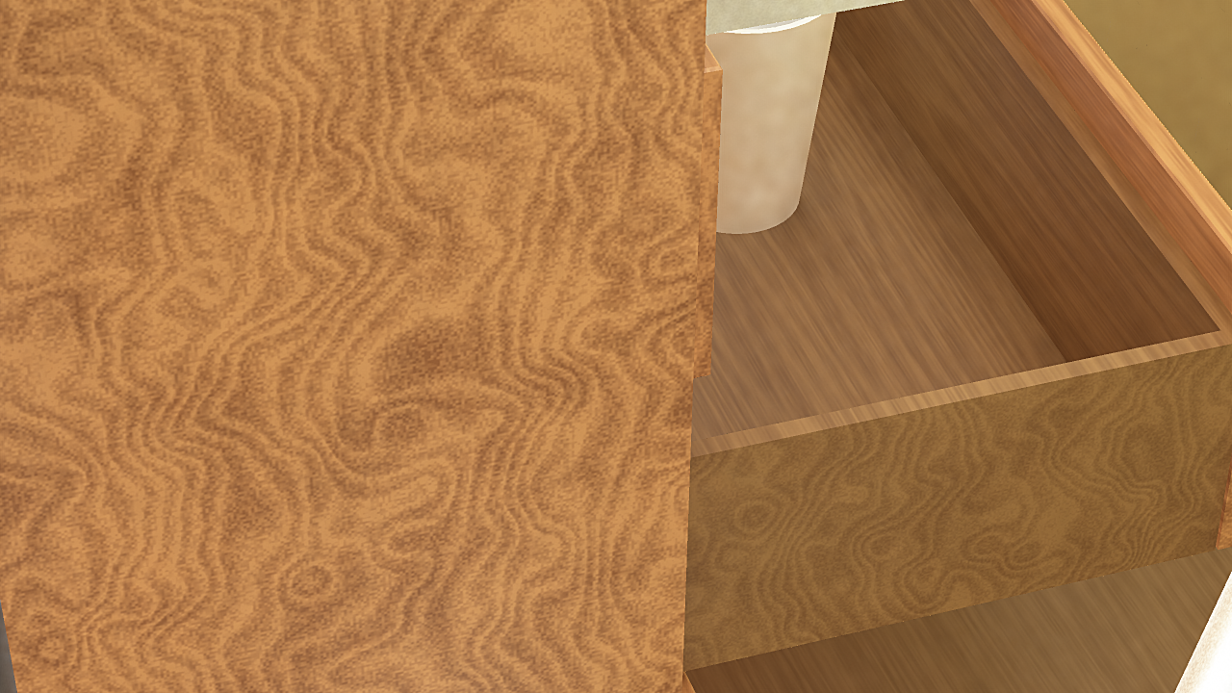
**From the camera's point of view, which is nearer: the spot at pixel (732, 348) or the spot at pixel (262, 115)?
(1) the spot at pixel (732, 348)
(2) the spot at pixel (262, 115)**
2

**How far off is the spot at pixel (923, 611) from whoever took this picture?
(1) 0.788 m
(2) 1.192 m**
2

**How far back from the lens is the spot at pixel (842, 571)?
(1) 1.165 m
(2) 2.018 m**
1

**As seen in the photo, which lies farther from the camera: the spot at pixel (973, 596) or the spot at pixel (898, 142)?
(1) the spot at pixel (898, 142)
(2) the spot at pixel (973, 596)**
1

**Camera-to-spot at pixel (845, 320) range?
(1) 0.636 m
(2) 1.324 m**
2

